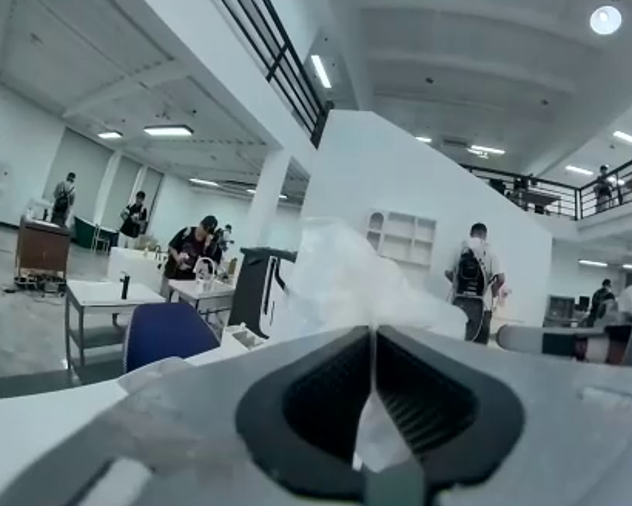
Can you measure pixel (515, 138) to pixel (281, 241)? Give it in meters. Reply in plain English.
Around 7.26 metres, point to point.
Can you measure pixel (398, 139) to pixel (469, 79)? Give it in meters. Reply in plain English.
Around 3.06 metres, point to point.
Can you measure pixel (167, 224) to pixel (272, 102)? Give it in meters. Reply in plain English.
Around 4.68 metres, point to point.
